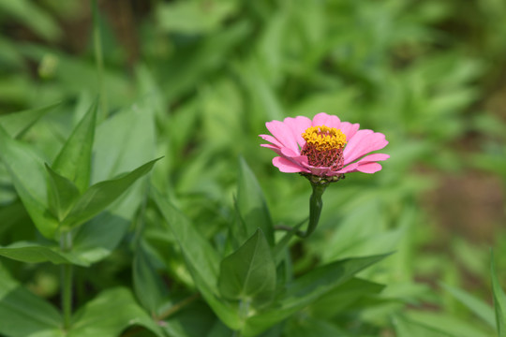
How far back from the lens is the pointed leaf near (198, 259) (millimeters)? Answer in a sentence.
From the viewpoint of this photo, the pointed leaf near (198, 259) is 397mm away.

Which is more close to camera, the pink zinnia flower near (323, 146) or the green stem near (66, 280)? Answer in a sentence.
When the pink zinnia flower near (323, 146) and the green stem near (66, 280) are compared by distance to the camera, the closer is the pink zinnia flower.

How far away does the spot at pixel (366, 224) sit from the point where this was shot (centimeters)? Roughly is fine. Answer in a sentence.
From where the picture was taken, the spot at pixel (366, 224) is about 49cm away.

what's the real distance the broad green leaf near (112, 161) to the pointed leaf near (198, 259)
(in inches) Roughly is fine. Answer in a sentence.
Taking depth into account, the broad green leaf near (112, 161) and the pointed leaf near (198, 259) are 3in apart.

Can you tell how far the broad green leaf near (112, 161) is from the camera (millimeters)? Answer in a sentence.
The estimated depth of the broad green leaf near (112, 161) from the camera is 427mm.

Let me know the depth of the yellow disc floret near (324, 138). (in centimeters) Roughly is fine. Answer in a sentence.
The yellow disc floret near (324, 138) appears at a camera distance of 35cm.

